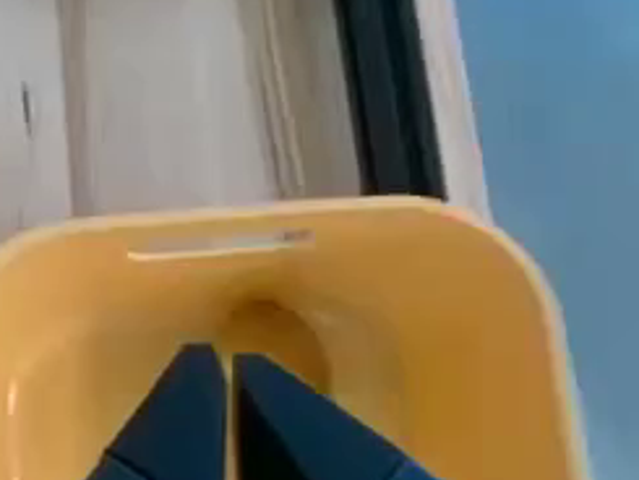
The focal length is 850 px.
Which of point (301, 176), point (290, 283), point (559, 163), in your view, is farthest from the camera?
point (559, 163)

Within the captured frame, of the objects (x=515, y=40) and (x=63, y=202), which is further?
(x=515, y=40)

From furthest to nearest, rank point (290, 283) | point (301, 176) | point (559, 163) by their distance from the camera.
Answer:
point (559, 163)
point (301, 176)
point (290, 283)

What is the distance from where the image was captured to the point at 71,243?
184 millimetres

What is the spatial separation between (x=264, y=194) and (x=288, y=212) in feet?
0.27

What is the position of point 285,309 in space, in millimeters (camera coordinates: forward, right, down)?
(259, -11, 21)

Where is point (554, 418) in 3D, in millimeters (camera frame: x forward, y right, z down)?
(214, 54, 42)

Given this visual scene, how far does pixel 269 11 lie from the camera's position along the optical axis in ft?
0.96

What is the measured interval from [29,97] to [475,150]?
146mm

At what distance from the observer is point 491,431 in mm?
238

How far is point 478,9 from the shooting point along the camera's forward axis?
32.7 cm

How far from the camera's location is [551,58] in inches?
13.13

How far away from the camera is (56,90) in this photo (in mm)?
261

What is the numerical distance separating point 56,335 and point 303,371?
0.07 metres

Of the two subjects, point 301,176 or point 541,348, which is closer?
point 541,348

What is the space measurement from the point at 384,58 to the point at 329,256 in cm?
9.0

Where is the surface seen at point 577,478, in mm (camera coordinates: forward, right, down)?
(208, 58, 55)

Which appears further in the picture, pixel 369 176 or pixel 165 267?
pixel 369 176

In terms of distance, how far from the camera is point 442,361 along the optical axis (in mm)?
254

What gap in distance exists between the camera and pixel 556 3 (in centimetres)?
34.2

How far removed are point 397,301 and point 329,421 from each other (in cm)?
16.9

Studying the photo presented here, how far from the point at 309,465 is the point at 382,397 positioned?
0.641ft

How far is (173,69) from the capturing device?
0.28 m
